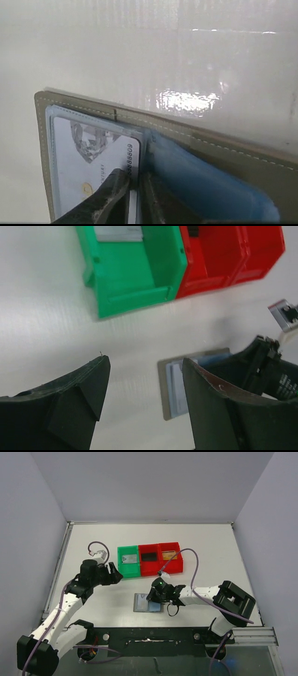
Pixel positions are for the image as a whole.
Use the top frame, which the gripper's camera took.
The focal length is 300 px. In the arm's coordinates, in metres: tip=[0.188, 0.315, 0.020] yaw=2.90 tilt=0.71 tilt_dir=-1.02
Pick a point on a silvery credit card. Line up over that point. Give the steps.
Silvery credit card: at (84, 158)
Going straight down, the gripper lands at: (144, 168)
Gap right in the picture ≈ -0.031 m
Gap up in the picture ≈ 0.003 m
Picture right, in the arm's axes = (cos(yaw), sin(yaw)) = (cos(2.90), sin(2.90)) = (-0.971, 0.239)
Picture up, in the arm's axes = (-sin(yaw), cos(yaw)) = (-0.239, -0.971)
Move = gap right × picture right + gap up × picture up = -0.031 × (-0.971, 0.239) + 0.003 × (-0.239, -0.971) = (0.029, -0.010) m
New position = tip + move = (0.188, 0.315) + (0.029, -0.010) = (0.217, 0.305) m
Length of the move = √(0.029² + (-0.010)²) = 0.031 m
Lined up already (within 0.02 m)? 0.031 ≥ 0.02, so no
